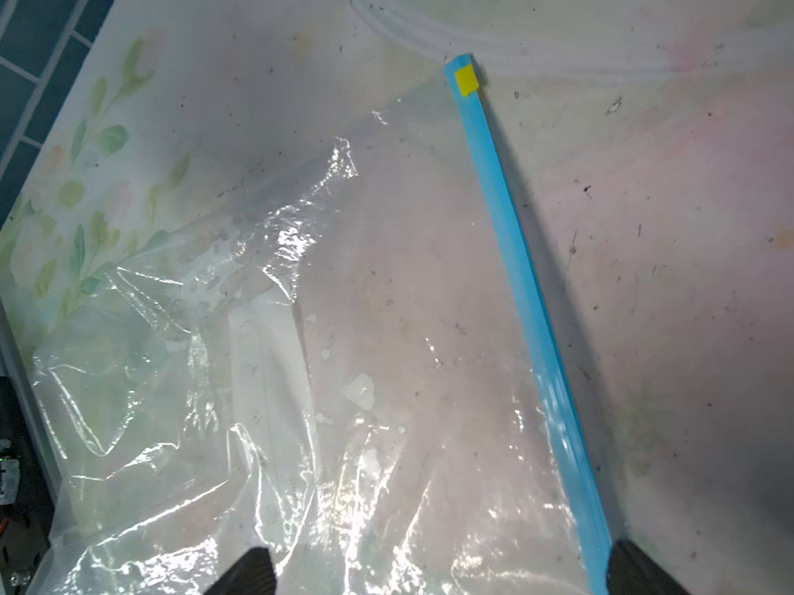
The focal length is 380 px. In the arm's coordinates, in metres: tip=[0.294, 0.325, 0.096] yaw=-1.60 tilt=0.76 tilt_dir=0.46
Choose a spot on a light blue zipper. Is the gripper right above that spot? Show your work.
Light blue zipper: at (565, 428)
Where the gripper would land: (505, 503)
Error right in the picture: about 0.027 m
Error up in the picture: about 0.030 m
Picture right, in the arm's axes = (cos(yaw), sin(yaw)) = (cos(-1.60), sin(-1.60)) = (-0.029, -1.000)
Picture up, in the arm's axes = (-sin(yaw), cos(yaw)) = (1.000, -0.029)
Move = error right * picture right + error up * picture up = 0.027 * (-0.029, -1.000) + 0.030 * (1.000, -0.029) = (0.029, -0.028) m
New position = tip + move = (0.294, 0.325) + (0.029, -0.028) = (0.323, 0.297) m
Length of the move = sqrt(0.029^2 + (-0.028)^2) = 0.040 m
Lined up (within 0.02 m)? 0.040 >= 0.02, so no
